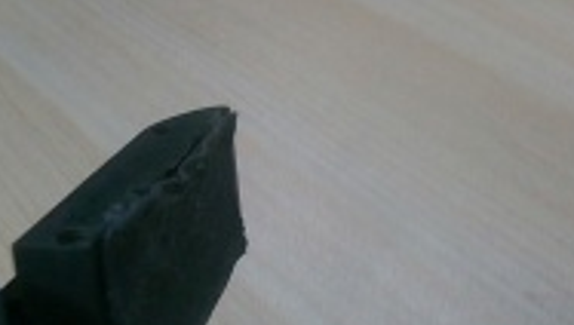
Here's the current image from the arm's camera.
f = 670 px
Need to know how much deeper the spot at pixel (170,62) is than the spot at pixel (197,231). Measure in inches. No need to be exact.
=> Around 4 inches.
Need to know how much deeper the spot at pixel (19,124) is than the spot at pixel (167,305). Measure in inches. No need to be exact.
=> Around 4 inches.
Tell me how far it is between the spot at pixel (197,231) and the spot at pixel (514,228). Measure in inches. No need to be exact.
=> Around 3 inches.
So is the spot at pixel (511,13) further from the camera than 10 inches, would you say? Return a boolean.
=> False
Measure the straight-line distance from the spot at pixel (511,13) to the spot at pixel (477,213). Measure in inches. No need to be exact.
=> Around 3 inches.
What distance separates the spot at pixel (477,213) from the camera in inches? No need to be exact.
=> Around 6 inches.
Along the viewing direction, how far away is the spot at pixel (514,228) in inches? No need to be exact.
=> Around 6 inches.
